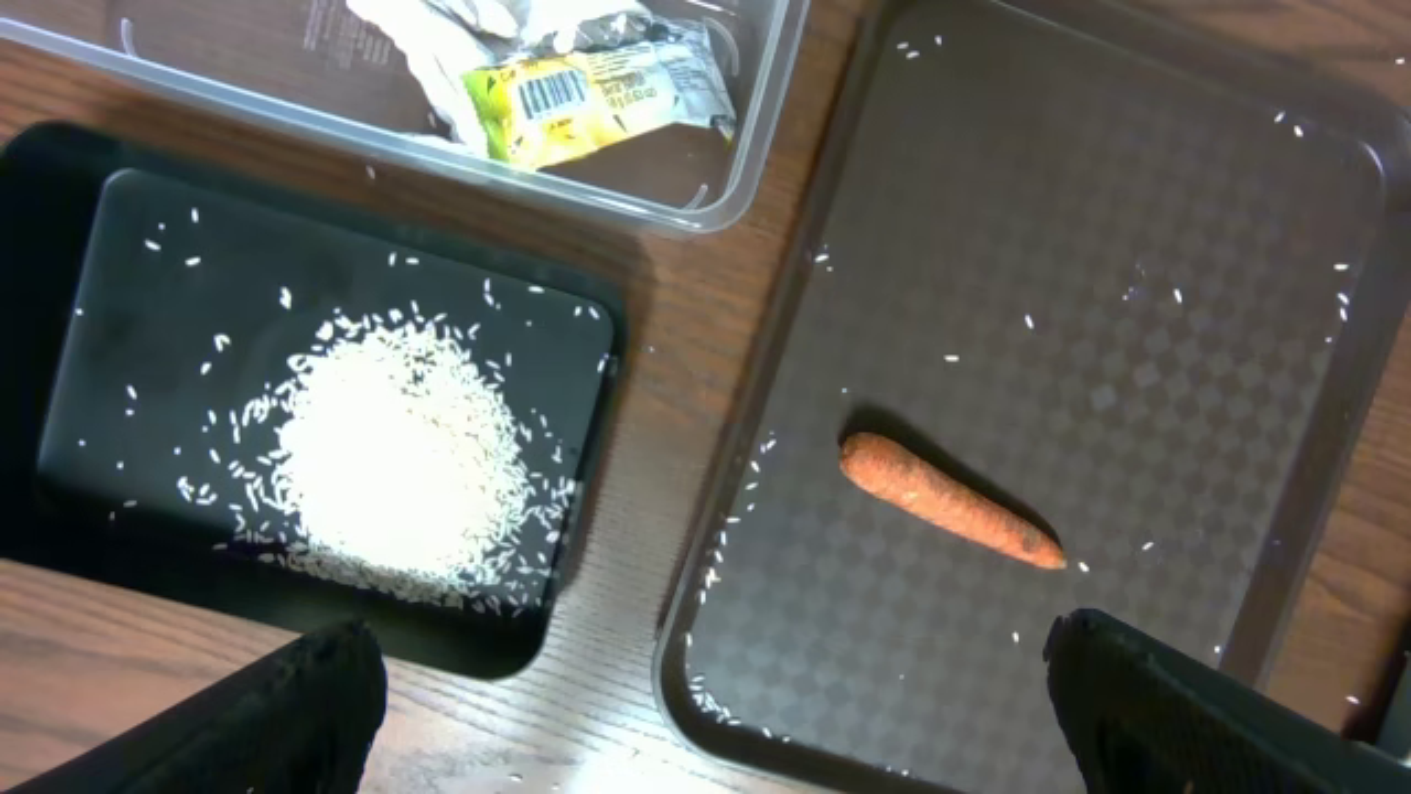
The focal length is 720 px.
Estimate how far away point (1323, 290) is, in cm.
36.2
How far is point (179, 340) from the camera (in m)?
0.339
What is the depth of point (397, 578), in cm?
35.1
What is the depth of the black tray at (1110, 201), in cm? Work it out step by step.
Real span ≈ 30.4 cm
Opposite edges: (766, 329), (1323, 520)
Apparent span = √((1323 − 766)² + (520 − 329)²) = 589 px
Distance = focal length × real span ÷ apparent span = 720 × 30.4 ÷ 589 = 37.2 cm
